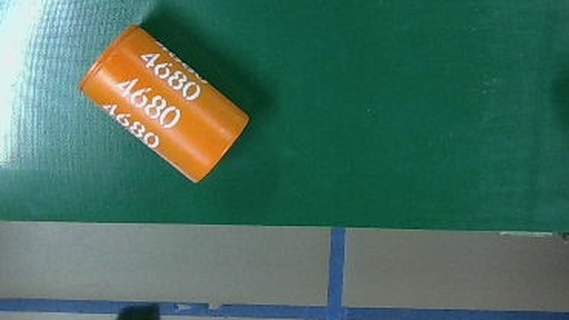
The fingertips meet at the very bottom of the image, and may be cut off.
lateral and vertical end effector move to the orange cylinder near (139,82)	Left 11.0 cm and up 2.1 cm.
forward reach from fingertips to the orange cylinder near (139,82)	22.4 cm.
